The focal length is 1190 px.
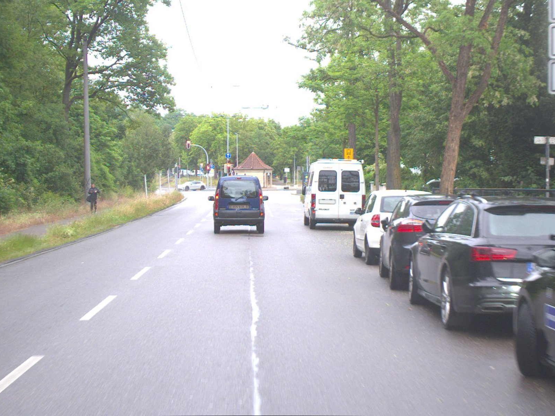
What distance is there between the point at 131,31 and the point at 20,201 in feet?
75.3

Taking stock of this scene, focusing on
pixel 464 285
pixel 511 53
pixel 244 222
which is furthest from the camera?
pixel 244 222

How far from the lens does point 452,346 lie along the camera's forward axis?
1139cm

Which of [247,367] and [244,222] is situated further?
[244,222]

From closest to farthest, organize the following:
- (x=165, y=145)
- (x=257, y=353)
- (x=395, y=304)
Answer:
1. (x=257, y=353)
2. (x=395, y=304)
3. (x=165, y=145)

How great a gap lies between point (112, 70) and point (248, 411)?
233 ft

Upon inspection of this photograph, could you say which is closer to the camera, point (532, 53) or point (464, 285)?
point (464, 285)

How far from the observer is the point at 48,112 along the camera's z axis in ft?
242

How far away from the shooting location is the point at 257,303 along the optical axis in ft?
51.1

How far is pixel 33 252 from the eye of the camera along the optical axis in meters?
28.1

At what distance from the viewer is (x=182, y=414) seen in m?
7.90

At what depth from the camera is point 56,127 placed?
75768 millimetres

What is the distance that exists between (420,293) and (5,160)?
48.9 meters

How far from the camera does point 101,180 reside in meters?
75.6

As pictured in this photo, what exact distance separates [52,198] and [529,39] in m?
30.4

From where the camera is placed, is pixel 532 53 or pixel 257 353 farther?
pixel 532 53

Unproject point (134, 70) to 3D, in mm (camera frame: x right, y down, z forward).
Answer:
(-9313, -8894, 77428)

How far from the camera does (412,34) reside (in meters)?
38.8

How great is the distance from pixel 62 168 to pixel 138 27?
10.6 metres

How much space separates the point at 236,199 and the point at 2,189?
1830cm

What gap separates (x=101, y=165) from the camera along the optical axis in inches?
2975

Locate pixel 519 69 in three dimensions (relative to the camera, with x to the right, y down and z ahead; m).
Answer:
(6.53, -3.72, 32.13)

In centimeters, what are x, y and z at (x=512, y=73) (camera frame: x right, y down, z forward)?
(672, -382, 3409)
